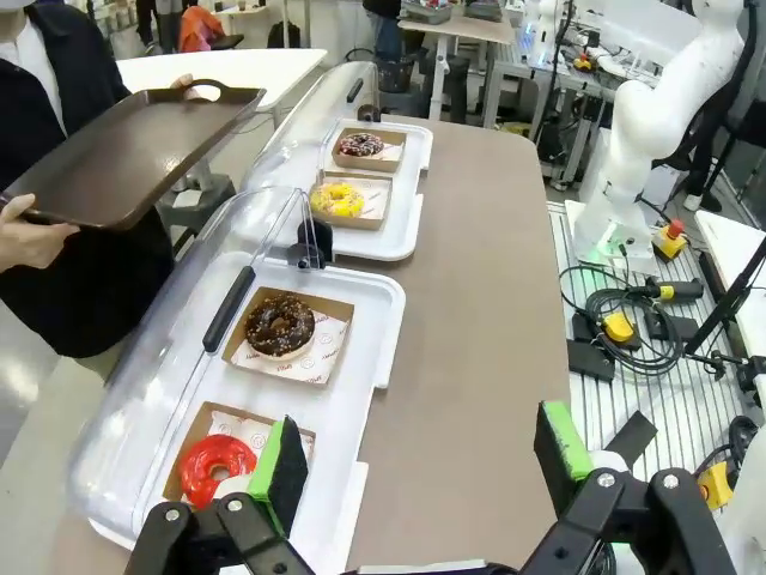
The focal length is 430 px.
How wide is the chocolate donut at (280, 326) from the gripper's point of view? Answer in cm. Roughly 8.9 centimetres.
